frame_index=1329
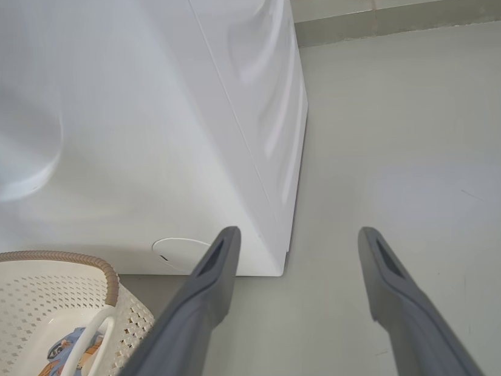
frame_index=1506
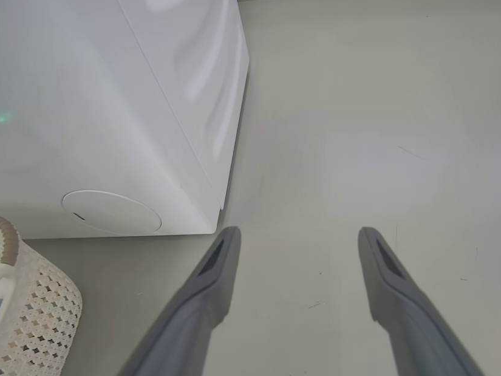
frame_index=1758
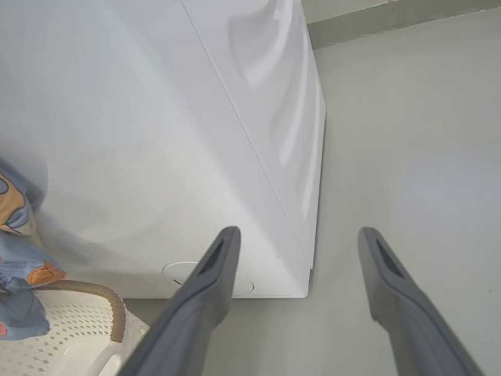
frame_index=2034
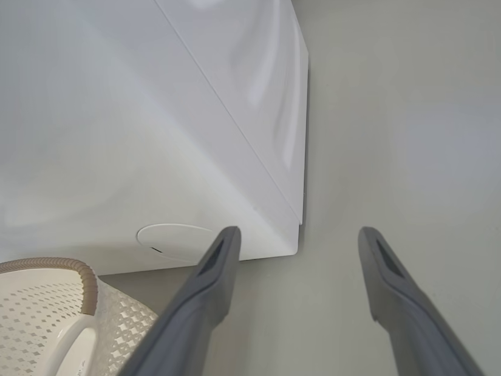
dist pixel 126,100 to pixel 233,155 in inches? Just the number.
3.4

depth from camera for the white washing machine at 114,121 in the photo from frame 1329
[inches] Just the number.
8.9

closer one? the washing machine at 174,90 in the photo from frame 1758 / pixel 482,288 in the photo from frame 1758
washing machine at 174,90 in the photo from frame 1758

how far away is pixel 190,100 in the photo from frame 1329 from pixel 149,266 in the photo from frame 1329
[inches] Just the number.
12.1

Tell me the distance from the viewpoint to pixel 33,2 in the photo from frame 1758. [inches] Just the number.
5.4

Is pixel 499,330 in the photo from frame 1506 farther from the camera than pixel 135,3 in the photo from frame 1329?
Yes

